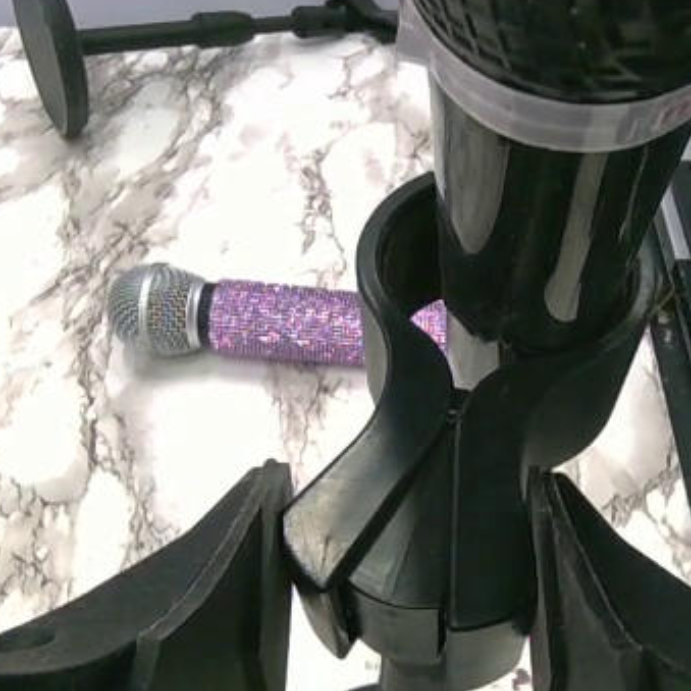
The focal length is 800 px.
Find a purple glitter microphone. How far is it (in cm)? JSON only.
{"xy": [286, 321], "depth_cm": 41.9}
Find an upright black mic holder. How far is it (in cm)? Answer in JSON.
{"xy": [447, 506], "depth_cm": 13.0}
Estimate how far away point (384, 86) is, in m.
0.605
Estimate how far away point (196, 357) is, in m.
0.446
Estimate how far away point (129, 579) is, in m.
0.092
